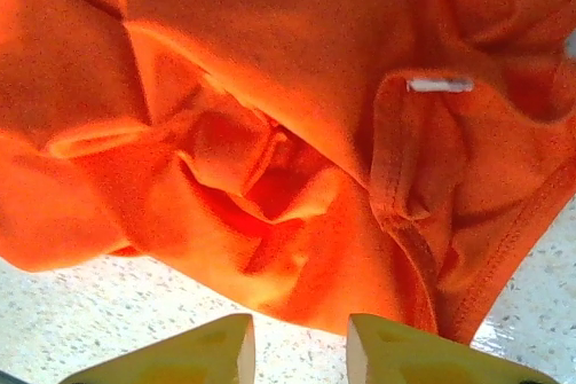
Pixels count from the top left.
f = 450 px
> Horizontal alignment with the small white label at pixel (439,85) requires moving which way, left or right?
Right.
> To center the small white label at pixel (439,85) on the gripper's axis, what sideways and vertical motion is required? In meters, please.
0.058 m right and 0.021 m up.
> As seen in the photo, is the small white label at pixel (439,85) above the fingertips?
Yes.
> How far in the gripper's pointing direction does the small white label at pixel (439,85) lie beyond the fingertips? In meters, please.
About 0.114 m.
